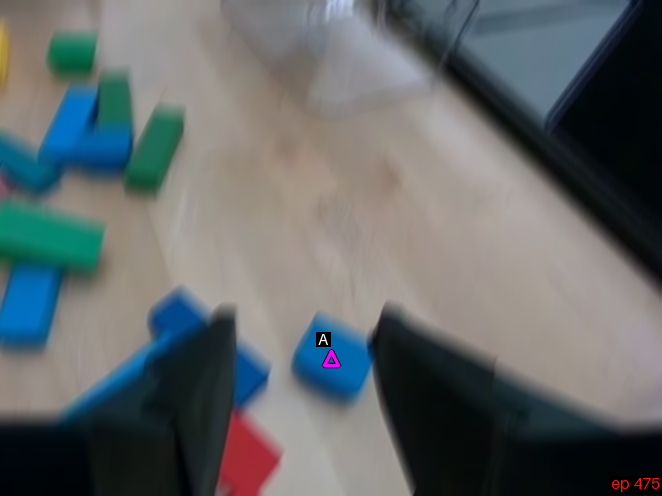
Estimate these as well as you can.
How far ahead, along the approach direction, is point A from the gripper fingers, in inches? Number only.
4.1
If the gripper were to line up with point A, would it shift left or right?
right
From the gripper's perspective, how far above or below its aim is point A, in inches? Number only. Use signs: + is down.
+3.1
